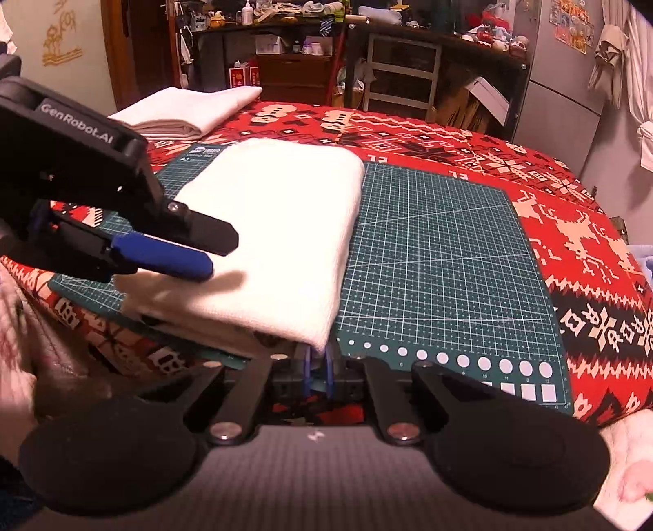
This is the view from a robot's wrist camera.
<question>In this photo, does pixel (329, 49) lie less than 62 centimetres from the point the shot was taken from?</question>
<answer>nope</answer>
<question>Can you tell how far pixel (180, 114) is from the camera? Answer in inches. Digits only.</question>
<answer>16.8</answer>
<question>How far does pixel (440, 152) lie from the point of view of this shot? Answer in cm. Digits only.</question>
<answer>41.7</answer>
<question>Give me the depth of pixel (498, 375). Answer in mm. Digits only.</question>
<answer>165</answer>
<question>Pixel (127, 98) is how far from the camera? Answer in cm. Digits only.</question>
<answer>138.1</answer>
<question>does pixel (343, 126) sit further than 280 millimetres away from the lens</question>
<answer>yep</answer>
